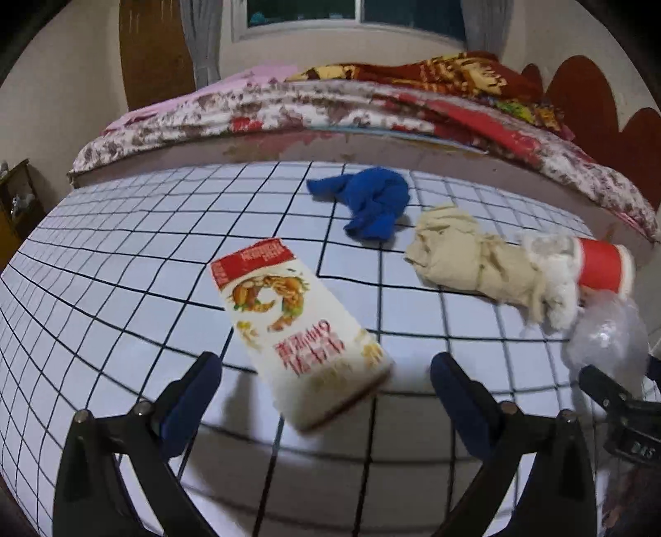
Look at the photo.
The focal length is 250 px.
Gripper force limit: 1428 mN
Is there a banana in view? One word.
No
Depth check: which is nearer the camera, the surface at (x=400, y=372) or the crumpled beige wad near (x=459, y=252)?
the surface at (x=400, y=372)
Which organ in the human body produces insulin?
The pancreas
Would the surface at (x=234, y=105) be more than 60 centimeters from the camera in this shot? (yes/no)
no
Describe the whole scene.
A white surface with a dark grid pattern holds a red-and-white package with food pictured on it, a crumpled blue cloth, a beige bundle and a few other items. Dark gripper fingers reach in from the bottom edge. Behind the surface are a bed with floral and patterned bedding and a window with grey curtains.
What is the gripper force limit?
The gripper force limit is 1428 mN.
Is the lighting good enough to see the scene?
Yes, the scene is lit well enough to make out the main objects clearly.
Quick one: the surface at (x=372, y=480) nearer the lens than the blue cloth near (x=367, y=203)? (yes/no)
yes
